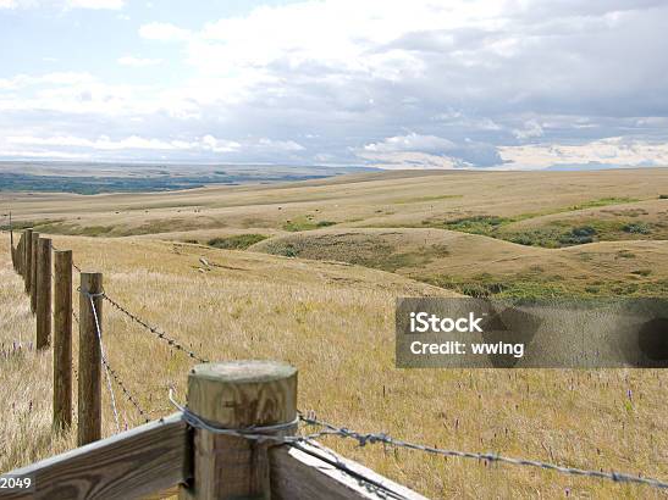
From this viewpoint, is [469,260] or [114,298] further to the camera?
[469,260]

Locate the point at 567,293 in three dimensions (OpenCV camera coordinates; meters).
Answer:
(17.53, 3.26, 49.87)

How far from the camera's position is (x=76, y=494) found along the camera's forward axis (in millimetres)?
2784

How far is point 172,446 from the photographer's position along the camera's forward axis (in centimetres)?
285

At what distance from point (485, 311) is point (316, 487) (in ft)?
51.0

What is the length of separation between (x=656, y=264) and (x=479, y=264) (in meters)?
14.8

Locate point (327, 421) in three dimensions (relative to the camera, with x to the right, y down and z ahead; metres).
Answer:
(-0.08, 2.12, 8.16)

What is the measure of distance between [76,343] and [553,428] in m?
8.11

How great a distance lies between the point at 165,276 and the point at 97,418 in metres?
20.5

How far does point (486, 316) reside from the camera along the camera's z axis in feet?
55.5

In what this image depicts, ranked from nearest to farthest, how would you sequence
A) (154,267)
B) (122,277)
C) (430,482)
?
(430,482) → (122,277) → (154,267)

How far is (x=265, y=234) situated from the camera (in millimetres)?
79809

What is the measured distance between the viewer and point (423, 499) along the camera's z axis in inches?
84.4

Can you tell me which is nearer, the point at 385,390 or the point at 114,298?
the point at 385,390

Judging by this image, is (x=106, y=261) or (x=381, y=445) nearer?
(x=381, y=445)

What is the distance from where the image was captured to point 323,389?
9413 millimetres

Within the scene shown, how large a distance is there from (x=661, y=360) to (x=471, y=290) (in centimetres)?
3529

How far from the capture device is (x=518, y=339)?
14229 millimetres

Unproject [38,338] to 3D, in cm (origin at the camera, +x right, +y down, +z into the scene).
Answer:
(-451, 135, 1006)

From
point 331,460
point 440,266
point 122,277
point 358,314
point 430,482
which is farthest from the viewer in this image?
point 440,266

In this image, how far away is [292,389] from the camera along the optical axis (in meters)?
2.72

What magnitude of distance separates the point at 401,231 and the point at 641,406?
63.4 m

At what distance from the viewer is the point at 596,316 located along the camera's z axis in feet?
54.3
